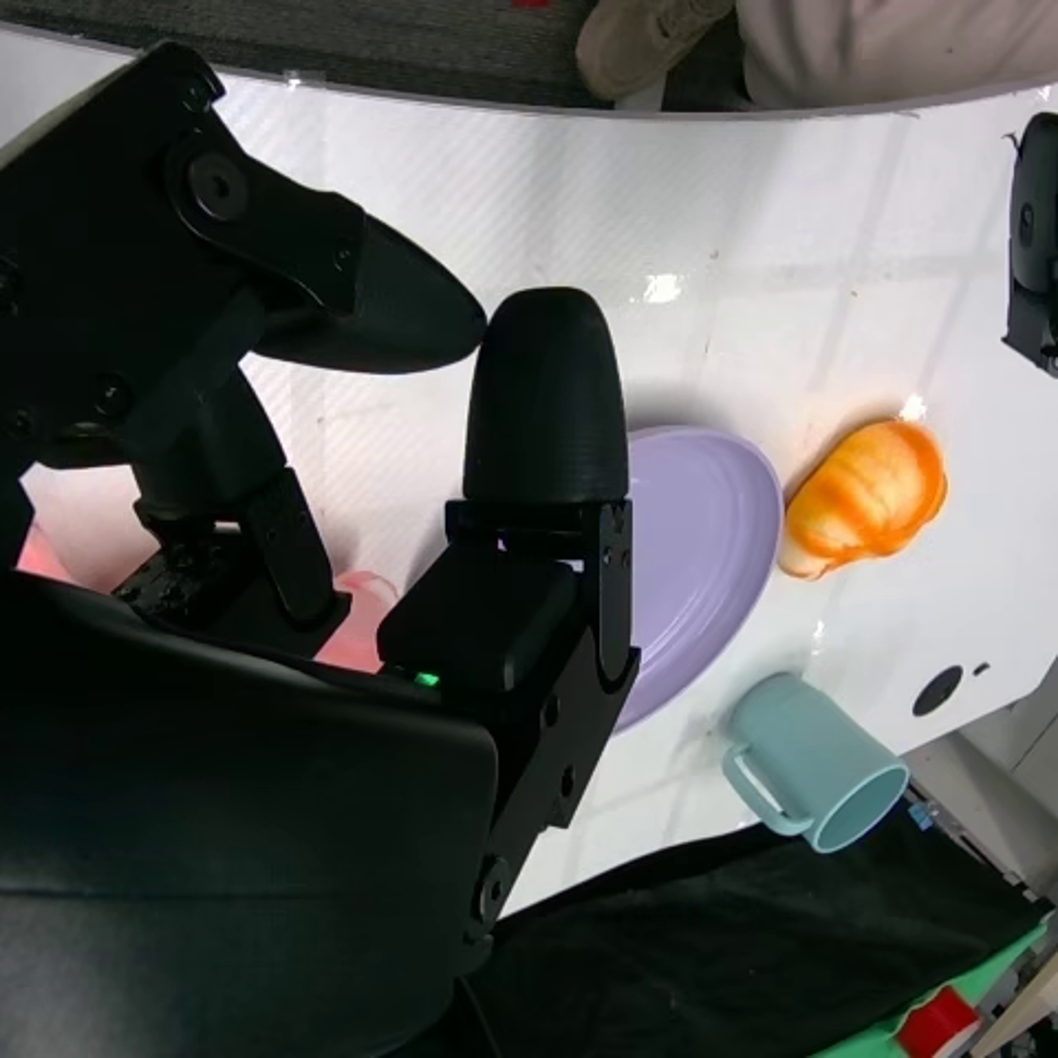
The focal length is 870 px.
End to end, the pumpkin plush at pixel 865,497 spans about 0.11 meters.
The 3D distance between the pumpkin plush at pixel 865,497 and the plate at pixel 699,541 comes to 0.09 meters.
The z-distance from the camera to the plate at pixel 699,541 is 0.46 meters.
